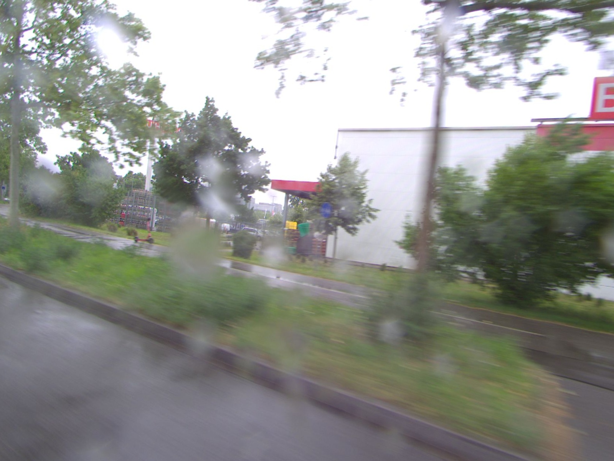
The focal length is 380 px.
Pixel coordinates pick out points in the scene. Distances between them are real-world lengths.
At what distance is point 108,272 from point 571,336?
10.2m

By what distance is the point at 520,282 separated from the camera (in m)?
10.4

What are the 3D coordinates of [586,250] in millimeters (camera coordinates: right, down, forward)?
(7241, 503, 9616)

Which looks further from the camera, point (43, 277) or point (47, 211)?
point (47, 211)

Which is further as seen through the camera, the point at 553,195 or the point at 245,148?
the point at 245,148

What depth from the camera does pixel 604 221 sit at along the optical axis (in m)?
8.69

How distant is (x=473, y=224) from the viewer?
10.6 meters

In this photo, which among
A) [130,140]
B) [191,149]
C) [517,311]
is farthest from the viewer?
[191,149]

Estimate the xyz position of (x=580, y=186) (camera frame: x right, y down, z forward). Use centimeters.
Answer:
(636, -97, 865)

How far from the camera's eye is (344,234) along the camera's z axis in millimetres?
26118

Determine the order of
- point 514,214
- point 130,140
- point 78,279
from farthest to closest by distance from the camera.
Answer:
point 130,140 > point 514,214 > point 78,279

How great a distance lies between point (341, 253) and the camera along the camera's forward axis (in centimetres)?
2611

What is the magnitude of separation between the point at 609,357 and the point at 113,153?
1496 centimetres

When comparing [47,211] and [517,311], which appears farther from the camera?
[47,211]

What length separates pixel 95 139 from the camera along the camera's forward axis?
37.0 ft

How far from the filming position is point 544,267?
9.88m

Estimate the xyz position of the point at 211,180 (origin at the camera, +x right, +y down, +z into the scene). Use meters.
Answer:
(-7.30, -3.65, 29.26)

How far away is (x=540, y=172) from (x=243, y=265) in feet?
33.4

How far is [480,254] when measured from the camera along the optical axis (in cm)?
1145

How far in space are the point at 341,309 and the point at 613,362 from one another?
4701mm

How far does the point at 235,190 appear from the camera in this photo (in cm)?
2888

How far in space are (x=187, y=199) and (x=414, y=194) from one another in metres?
16.1

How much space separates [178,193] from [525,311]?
75.4 feet
